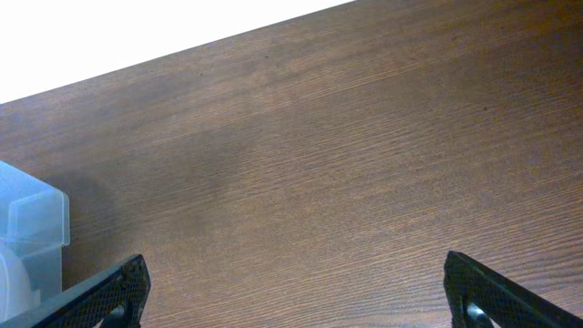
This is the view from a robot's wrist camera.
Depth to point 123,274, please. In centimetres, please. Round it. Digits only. 8
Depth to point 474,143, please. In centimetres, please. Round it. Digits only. 33
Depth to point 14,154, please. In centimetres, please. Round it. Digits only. 40
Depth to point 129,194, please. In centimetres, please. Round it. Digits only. 36
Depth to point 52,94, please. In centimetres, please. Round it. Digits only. 44
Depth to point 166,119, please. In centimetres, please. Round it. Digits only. 39
